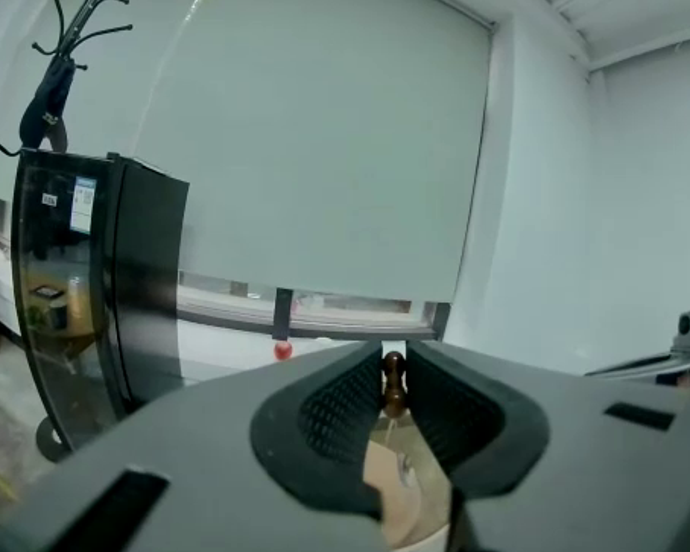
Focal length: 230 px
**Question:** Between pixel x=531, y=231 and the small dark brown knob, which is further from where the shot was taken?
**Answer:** Pixel x=531, y=231

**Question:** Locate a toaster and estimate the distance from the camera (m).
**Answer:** I'd need a view that shows the toaster, and this one doesn't.

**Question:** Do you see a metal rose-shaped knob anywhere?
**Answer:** No

